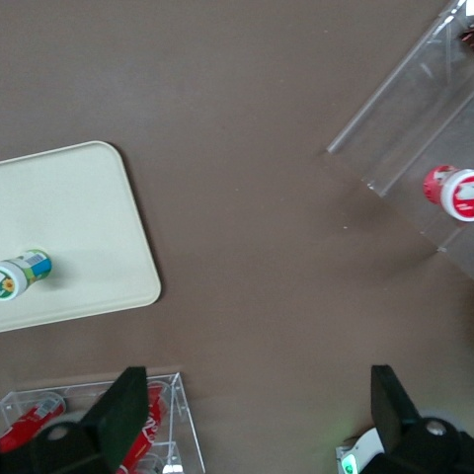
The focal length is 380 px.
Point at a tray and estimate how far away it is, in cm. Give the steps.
Pixel: (73, 227)
Edge pixels: (34, 154), (64, 320)
Apparent span = sqrt((64 - 34)^2 + (320 - 154)^2) = 169 px
True span ≈ 27.2 cm
Distance from the camera = focal length * true span / apparent span = 380 * 27.2 / 169 = 61.2 cm
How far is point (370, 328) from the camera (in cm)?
63.3
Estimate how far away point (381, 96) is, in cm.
53.4
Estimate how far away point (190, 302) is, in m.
0.62
